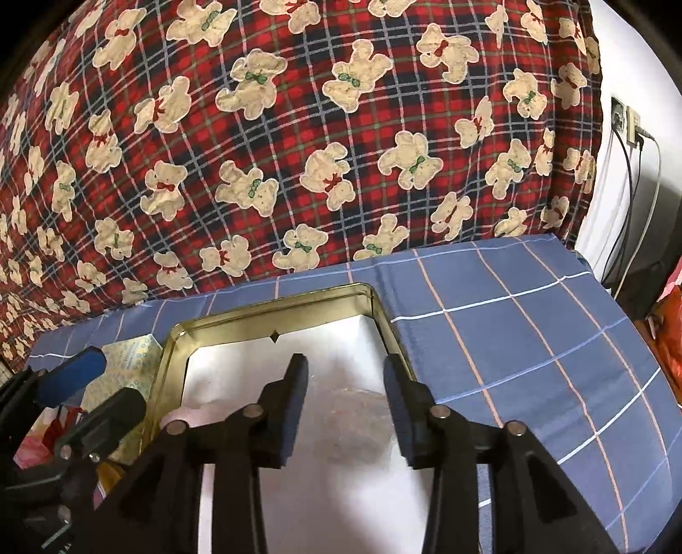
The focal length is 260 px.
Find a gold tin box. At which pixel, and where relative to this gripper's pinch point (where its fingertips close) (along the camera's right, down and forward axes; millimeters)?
(273, 311), offset (-65, -20, 103)

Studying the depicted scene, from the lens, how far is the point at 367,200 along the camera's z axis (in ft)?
0.95

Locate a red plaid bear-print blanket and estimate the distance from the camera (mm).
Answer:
(299, 149), 241 mm

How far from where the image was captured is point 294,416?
0.09m

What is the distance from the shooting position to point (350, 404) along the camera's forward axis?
179 mm

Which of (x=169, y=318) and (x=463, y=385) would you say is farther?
(x=169, y=318)

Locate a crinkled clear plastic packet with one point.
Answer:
(354,422)

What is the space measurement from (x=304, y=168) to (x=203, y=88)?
0.14 m

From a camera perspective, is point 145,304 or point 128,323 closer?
point 128,323

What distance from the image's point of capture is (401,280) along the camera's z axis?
0.30 m

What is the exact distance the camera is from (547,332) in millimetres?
211

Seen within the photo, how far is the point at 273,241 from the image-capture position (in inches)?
12.18

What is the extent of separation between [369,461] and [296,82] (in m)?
0.33

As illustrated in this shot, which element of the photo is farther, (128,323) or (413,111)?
(128,323)

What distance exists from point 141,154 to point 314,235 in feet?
0.77

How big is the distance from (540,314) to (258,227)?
0.34 m

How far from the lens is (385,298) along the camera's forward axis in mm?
280

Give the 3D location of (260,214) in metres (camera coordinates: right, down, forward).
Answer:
(-0.096, -0.090, 0.280)

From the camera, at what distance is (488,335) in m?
0.23

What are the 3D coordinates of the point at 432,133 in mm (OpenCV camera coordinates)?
(96, -176, 237)

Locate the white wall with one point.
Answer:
[612, 167]
